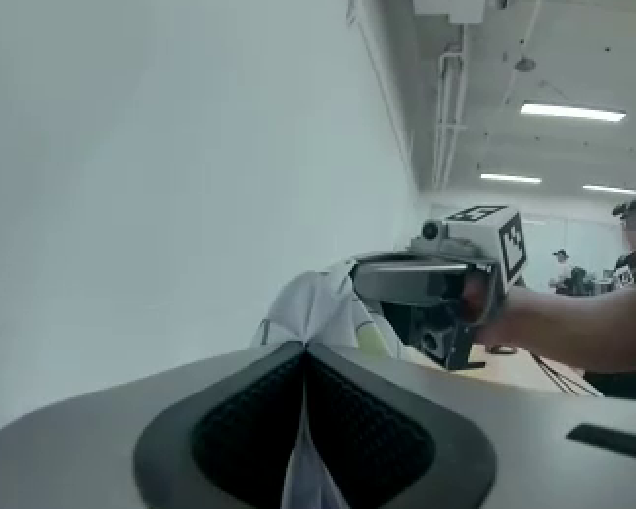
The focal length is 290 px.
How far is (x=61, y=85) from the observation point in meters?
0.225

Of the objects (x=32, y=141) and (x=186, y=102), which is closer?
(x=32, y=141)

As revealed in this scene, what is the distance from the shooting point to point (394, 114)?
2148 millimetres

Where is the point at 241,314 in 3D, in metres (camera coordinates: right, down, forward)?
(-0.174, 0.141, 0.678)

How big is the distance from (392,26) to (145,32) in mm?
2181

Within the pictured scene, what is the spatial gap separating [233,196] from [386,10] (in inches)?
76.48

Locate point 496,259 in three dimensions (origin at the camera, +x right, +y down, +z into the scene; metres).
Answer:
(0.157, 0.009, 0.244)

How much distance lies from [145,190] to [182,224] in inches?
3.80

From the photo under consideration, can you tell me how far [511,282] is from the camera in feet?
0.857

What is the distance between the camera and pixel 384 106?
1776mm

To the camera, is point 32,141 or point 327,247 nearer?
point 32,141

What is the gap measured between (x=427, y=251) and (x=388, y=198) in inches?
84.65

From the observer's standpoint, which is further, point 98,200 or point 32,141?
point 98,200

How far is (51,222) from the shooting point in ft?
0.860

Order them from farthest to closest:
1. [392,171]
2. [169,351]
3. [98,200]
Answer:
[392,171]
[169,351]
[98,200]

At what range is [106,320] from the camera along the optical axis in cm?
35.8

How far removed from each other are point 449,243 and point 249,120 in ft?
1.587

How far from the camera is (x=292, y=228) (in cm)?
84.4

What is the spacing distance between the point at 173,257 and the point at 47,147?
0.843ft

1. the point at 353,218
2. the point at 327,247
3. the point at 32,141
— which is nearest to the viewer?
the point at 32,141

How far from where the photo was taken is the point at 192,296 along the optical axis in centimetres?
51.8

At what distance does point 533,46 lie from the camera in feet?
7.760

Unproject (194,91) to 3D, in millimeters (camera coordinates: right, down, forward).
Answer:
(-206, -267, 415)
